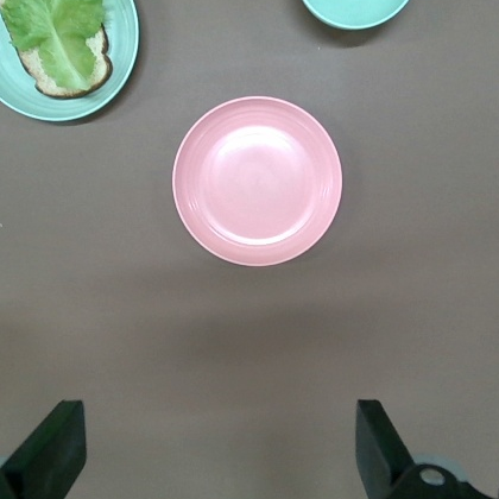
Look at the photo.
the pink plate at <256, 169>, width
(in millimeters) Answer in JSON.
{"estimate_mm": 198}
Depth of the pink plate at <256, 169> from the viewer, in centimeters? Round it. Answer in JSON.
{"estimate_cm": 56}
